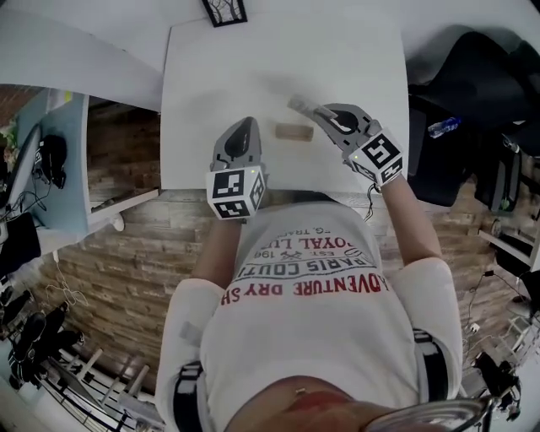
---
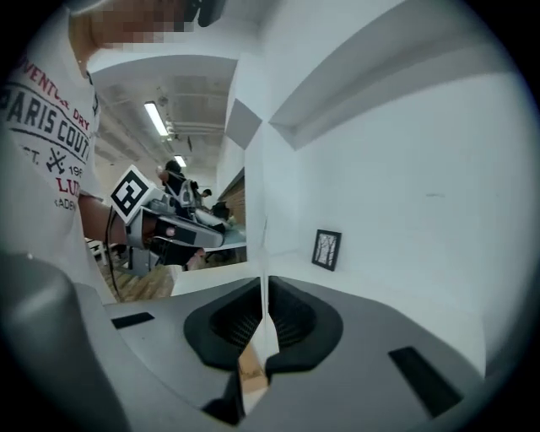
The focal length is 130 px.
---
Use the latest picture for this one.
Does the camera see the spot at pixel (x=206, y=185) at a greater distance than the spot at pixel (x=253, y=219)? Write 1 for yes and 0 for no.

1

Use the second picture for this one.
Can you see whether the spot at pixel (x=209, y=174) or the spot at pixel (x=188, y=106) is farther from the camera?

the spot at pixel (x=209, y=174)

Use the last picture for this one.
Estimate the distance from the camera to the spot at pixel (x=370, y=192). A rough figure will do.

13in

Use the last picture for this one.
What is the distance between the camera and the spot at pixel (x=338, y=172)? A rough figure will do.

17in

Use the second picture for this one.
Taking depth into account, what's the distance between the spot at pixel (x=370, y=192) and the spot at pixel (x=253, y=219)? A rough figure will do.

25in

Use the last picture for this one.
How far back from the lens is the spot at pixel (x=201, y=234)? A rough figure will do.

7in

